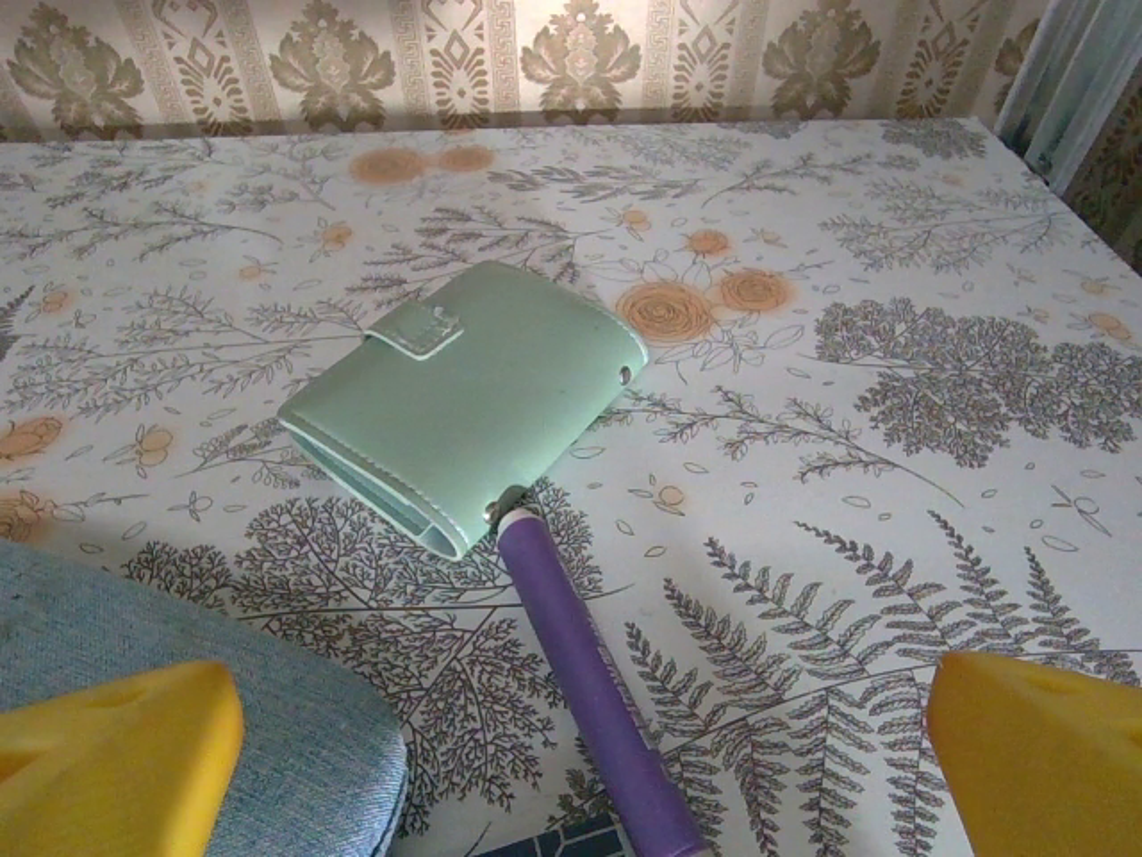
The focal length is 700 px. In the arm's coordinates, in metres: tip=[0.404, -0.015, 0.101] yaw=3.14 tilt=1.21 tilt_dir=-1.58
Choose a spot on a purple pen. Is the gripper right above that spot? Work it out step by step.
Purple pen: pixel (652, 807)
Going straight down, the gripper lands at: (584, 852)
Gap right in the picture ≈ 0.015 m
Gap up in the picture ≈ 0.006 m
Picture right, in the arm's axes = (cos(yaw), sin(yaw)) = (cos(3.14), sin(3.14)) = (-1.000, 0.002)
Picture up, in the arm's axes = (-sin(yaw), cos(yaw)) = (-0.002, -1.000)
Move = gap right × picture right + gap up × picture up = 0.015 × (-1.000, 0.002) + 0.006 × (-0.002, -1.000) = (-0.015, -0.006) m
Goal = tip + move = (0.404, -0.015) + (-0.015, -0.006) = (0.389, -0.021) m
Length of the move = √((-0.015)² + (-0.006)²) = 0.016 m
Lined up (within 0.02 m)? 0.016 < 0.02, so yes
